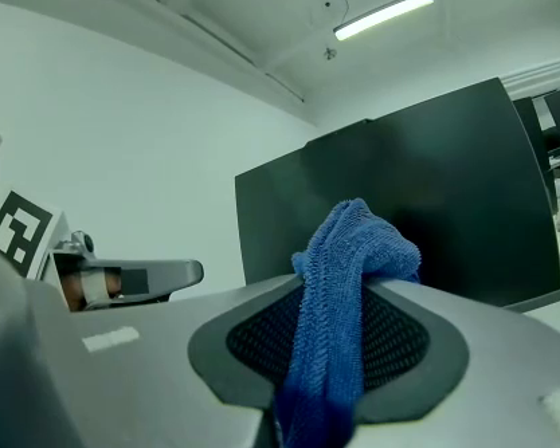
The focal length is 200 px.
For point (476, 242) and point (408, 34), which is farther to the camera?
point (408, 34)

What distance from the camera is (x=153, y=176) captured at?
1246 millimetres

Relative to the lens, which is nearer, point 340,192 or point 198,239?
point 340,192

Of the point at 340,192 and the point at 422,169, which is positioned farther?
the point at 340,192

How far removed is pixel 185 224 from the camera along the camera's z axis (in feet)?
4.493

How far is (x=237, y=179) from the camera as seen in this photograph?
46.5cm

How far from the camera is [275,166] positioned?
1.265ft

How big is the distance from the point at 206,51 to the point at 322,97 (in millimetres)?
2095

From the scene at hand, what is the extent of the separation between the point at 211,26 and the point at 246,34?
0.476m

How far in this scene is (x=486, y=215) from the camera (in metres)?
0.167

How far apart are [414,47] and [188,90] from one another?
326.8 centimetres

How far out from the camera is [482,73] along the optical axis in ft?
4.544

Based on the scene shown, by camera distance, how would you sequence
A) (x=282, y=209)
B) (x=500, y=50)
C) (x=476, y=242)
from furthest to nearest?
(x=500, y=50), (x=282, y=209), (x=476, y=242)

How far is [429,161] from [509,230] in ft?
0.455

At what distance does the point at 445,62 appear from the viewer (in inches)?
66.43

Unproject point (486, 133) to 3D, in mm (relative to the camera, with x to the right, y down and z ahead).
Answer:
(253, -101, 150)

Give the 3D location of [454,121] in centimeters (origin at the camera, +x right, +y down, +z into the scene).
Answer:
(22.3, -12.6, 17.6)

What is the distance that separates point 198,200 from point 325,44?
2.711 metres

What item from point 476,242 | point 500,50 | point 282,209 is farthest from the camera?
point 500,50

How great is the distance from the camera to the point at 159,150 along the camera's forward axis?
4.219 feet

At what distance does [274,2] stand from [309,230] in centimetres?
275.1

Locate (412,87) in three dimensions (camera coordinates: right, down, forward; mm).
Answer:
(1912, -1989, 2116)

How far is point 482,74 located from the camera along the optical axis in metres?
1.392
